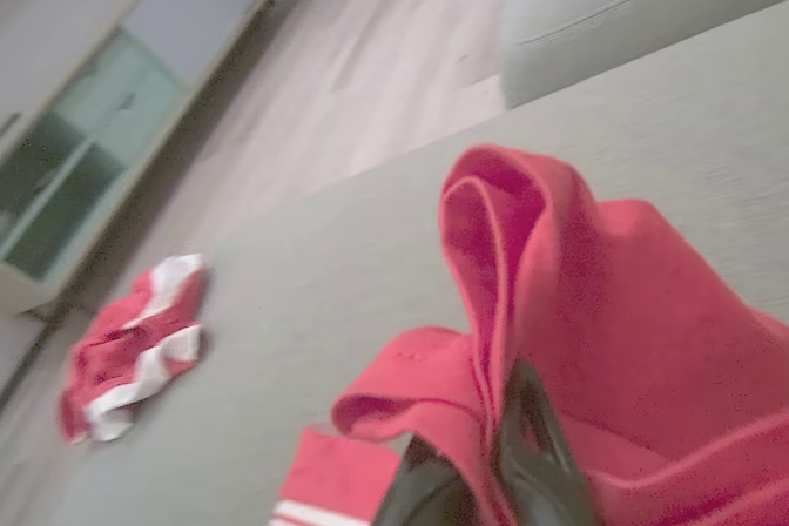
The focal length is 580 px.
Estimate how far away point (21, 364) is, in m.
2.018
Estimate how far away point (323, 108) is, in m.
1.829
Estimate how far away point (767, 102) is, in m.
0.299
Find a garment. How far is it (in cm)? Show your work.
Position in the image: (133, 352)
Endpoints: (60, 422), (203, 283)
Size in the image = √((203 − 60)² + (422 − 283)²) = 199 px
Physical size ≈ 19.1 cm
Distance from the camera = focal length × physical size ÷ size in the image = 580 × 19.1 ÷ 199 = 55.7 cm
